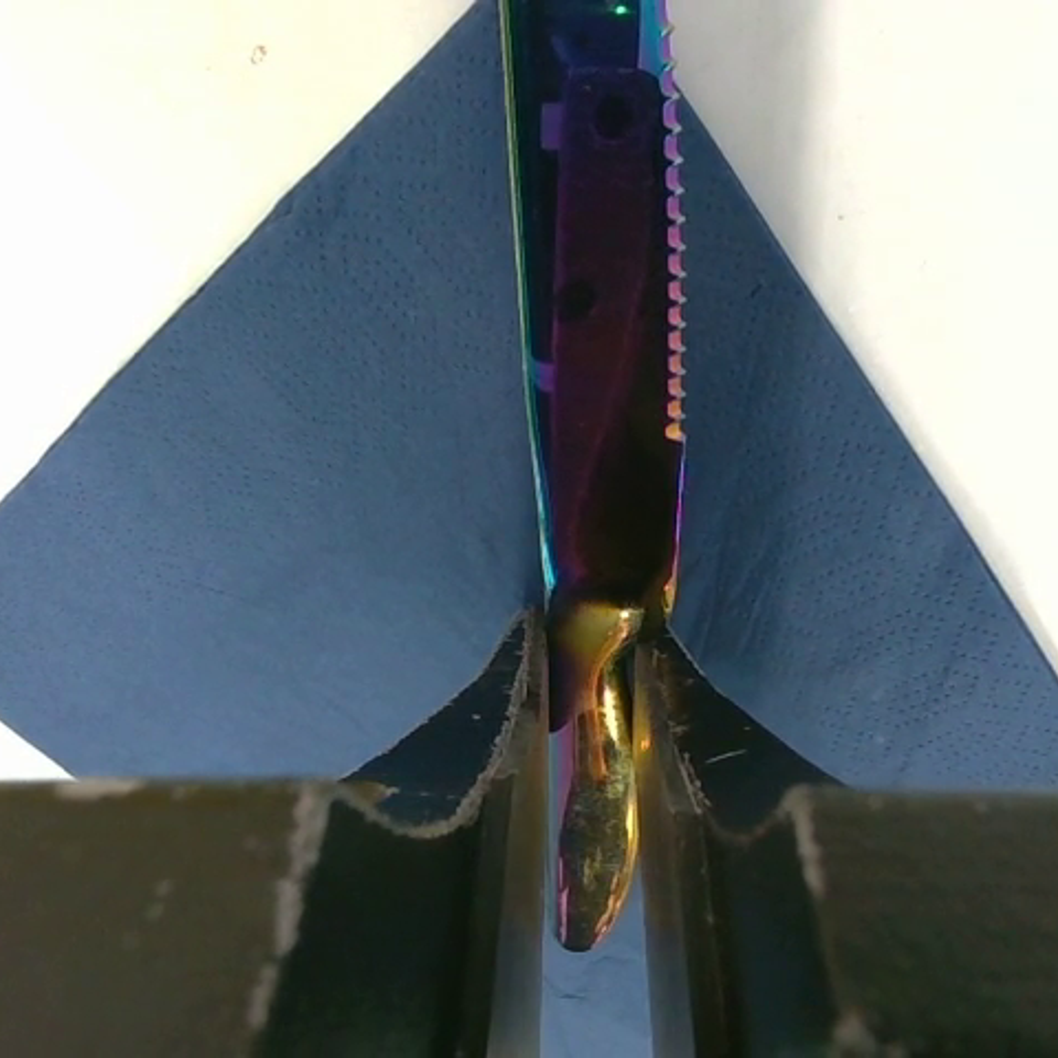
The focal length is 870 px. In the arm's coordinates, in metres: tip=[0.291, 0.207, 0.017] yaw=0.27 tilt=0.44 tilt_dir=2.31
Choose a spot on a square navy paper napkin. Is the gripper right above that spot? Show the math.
Square navy paper napkin: at (263, 552)
Spot straight below the gripper: (596, 632)
Offset right in the picture ≈ -0.063 m
Offset up in the picture ≈ 0.008 m
Picture right, in the arm's axes = (cos(yaw), sin(yaw)) = (cos(0.27), sin(0.27)) = (0.964, 0.267)
Picture up, in the arm's axes = (-sin(yaw), cos(yaw)) = (-0.267, 0.964)
Move = offset right · picture right + offset up · picture up = -0.063 · (0.964, 0.267) + 0.008 · (-0.267, 0.964) = (-0.063, -0.009) m
New position = tip + move = (0.291, 0.207) + (-0.063, -0.009) = (0.228, 0.198) m
Length of the move = √((-0.063)² + (-0.009)²) = 0.064 m
Lined up (within 0.02 m)? 0.064 ≥ 0.02, so no
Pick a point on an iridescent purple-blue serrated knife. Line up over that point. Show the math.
Iridescent purple-blue serrated knife: at (605, 331)
Spot straight below the gripper: (596, 632)
Offset right in the picture ≈ 0.005 m
Offset up in the picture ≈ 0.057 m
Picture right, in the arm's axes = (cos(yaw), sin(yaw)) = (cos(0.27), sin(0.27)) = (0.964, 0.267)
Picture up, in the arm's axes = (-sin(yaw), cos(yaw)) = (-0.267, 0.964)
Move = offset right · picture right + offset up · picture up = 0.005 · (0.964, 0.267) + 0.057 · (-0.267, 0.964) = (-0.010, 0.056) m
New position = tip + move = (0.291, 0.207) + (-0.010, 0.056) = (0.281, 0.263) m
Length of the move = √((-0.010)² + 0.056²) = 0.057 m
Lined up to begin with (within 0.02 m)? 0.057 ≥ 0.02, so no
